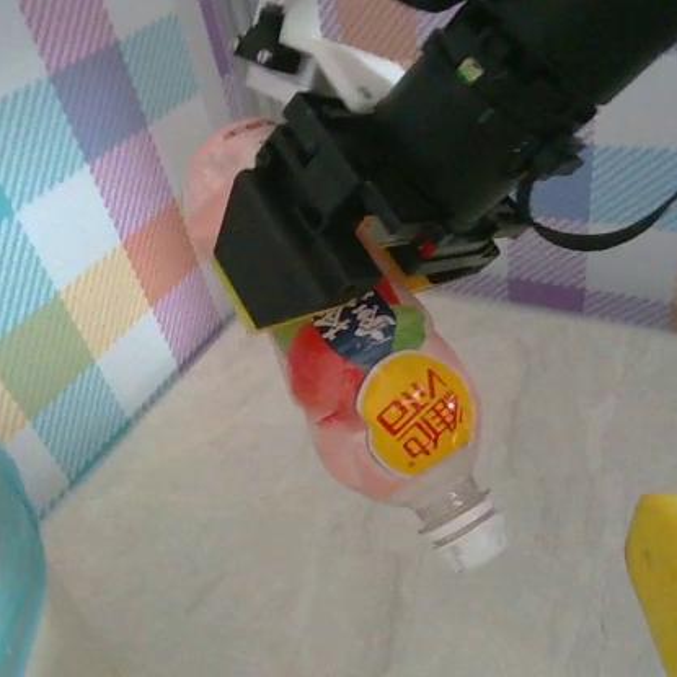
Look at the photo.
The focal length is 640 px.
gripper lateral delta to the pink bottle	1 inch right
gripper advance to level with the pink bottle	5 inches
